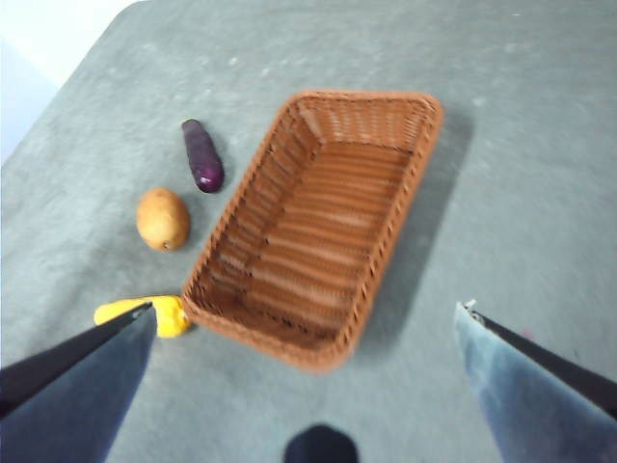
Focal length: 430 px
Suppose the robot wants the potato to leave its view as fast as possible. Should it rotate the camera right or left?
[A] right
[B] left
A
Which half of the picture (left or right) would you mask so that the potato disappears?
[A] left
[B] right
A
